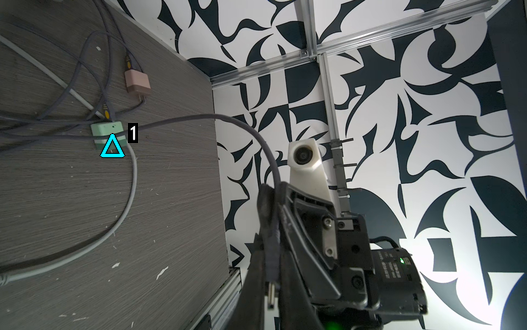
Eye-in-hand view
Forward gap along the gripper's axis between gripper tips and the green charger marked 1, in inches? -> The green charger marked 1: 9.8 inches.
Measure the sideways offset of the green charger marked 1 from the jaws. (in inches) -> 11.2 inches to the left.
